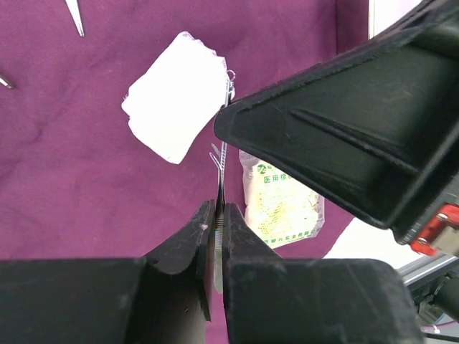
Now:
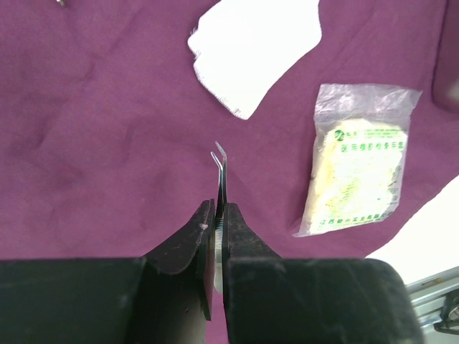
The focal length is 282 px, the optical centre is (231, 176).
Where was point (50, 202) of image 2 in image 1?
[8, 249]
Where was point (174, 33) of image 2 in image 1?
[109, 100]
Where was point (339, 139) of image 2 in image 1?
[261, 172]
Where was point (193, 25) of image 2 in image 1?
[125, 93]
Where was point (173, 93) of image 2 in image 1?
[113, 147]
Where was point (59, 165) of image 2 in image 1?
[14, 216]
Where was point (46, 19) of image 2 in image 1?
out of view
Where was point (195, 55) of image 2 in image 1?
[129, 115]
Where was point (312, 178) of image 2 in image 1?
[246, 206]
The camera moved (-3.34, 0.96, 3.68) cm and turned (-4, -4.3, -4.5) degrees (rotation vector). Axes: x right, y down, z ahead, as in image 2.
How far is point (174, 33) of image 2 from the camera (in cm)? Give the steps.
In image 1: (109, 100)
Lens distortion: small
Without the rotation = (109, 100) rotated by (4, 4.3, 4.5) degrees = (138, 72)
Parallax in y = 72 − 33 = 39 px
Pixels from centre = 72 − 176 = -104 px
Depth = (focal length × move down − pixels from centre × move ahead) ÷ parallax = (282 × 0.96 − (-104) × 3.68) ÷ 39 = (270.72 − (-382.72)) ÷ 39 = 653.44 ÷ 39 = 16.8 cm
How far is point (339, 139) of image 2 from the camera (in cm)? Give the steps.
In image 1: (261, 172)
Lens distortion: small
Without the rotation = (261, 172) rotated by (4, 4.3, 4.5) degrees = (284, 155)
Parallax in x = 284 − 339 = -55 px
Pixels from centre = 284 − 231 = 53 px
Depth = (focal length × move right − pixels from centre × move ahead) ÷ parallax = (282 × (-3.34) − 53 × 3.68) ÷ (-55) = (-941.88 − 195.04) ÷ (-55) = -1136.92 ÷ (-55) = 20.7 cm
